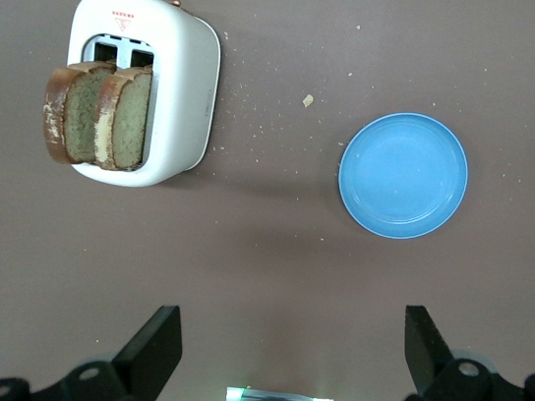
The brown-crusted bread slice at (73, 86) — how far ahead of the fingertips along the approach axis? 212 mm.
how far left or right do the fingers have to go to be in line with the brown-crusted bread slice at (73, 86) Left 227 mm.
